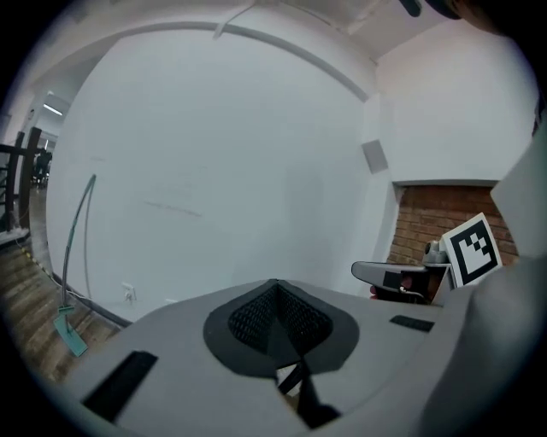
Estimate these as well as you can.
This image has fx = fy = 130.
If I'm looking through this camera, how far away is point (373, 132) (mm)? Approximately 687 mm.
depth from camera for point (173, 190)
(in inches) Approximately 18.1 in.
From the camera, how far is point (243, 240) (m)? Approximately 0.579 m.
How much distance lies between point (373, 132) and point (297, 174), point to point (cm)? Approximately 69.4 cm.
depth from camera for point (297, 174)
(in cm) Approximately 63.0 cm.
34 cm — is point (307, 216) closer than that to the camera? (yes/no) No.
